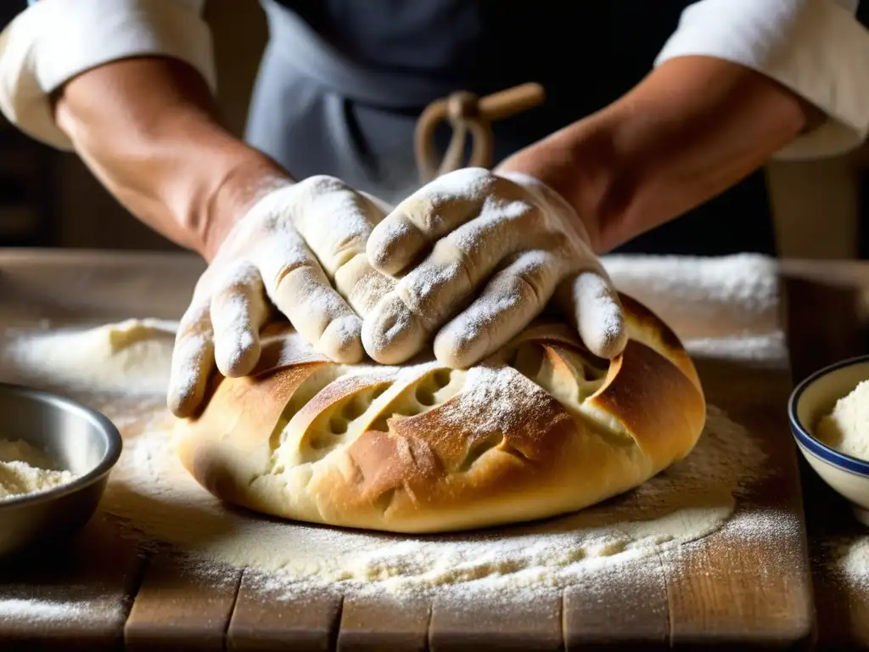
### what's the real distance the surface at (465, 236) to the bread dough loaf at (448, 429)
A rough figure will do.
105 mm.

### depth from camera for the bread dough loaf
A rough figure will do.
825 mm.

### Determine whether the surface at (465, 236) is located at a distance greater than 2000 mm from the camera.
No.

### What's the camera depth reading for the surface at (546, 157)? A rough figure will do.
1010 mm.

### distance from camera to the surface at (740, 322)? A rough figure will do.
1106 mm.

